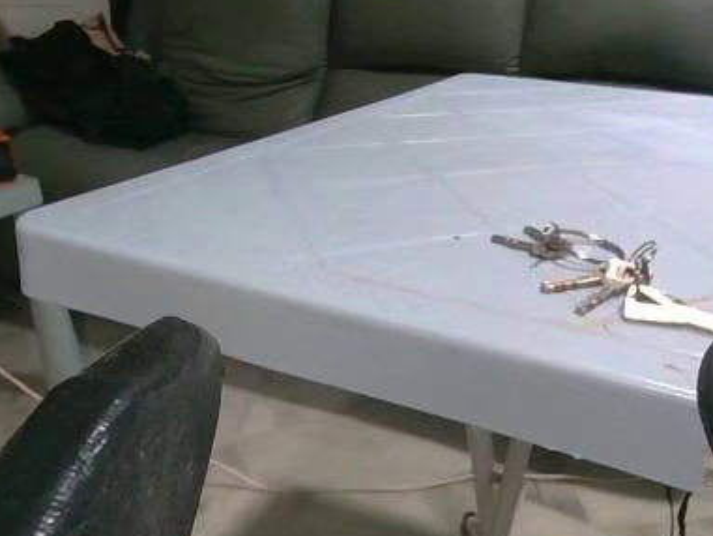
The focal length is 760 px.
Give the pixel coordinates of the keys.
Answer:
(601,267)

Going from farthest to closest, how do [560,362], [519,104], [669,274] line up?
1. [519,104]
2. [669,274]
3. [560,362]

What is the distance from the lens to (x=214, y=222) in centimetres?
43.8

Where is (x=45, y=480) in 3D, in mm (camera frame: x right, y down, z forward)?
(-25, 17, 62)

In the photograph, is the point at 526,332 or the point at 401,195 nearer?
the point at 526,332

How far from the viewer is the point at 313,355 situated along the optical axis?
34.1cm

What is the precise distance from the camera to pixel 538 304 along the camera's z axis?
34.1cm

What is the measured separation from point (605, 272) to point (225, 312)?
0.18m

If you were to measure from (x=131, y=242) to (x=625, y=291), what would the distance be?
0.25 m

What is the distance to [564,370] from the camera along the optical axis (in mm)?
287

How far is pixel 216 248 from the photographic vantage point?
1.304 feet

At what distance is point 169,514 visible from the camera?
0.08 meters

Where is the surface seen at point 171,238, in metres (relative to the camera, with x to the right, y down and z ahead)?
(-0.097, -0.015, 0.410)

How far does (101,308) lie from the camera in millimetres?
398

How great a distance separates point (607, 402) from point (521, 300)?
0.08m

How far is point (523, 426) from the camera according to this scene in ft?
0.98

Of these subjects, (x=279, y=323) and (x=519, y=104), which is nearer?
(x=279, y=323)

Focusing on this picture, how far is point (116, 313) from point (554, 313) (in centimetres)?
21.8
